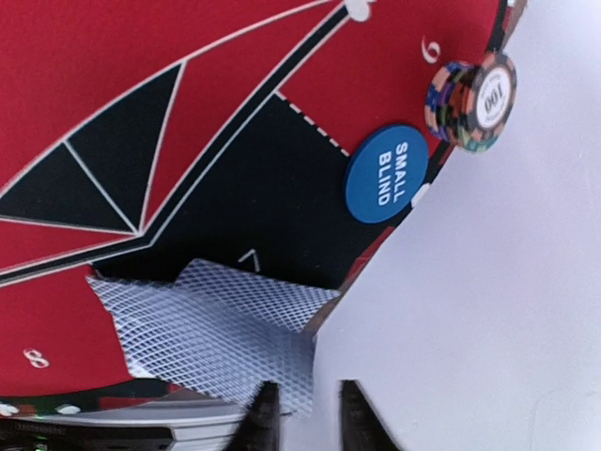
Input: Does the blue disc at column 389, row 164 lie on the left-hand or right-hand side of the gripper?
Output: Right.
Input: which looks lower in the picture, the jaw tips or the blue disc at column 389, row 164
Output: The jaw tips.
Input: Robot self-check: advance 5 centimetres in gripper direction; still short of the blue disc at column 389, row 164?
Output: Yes.
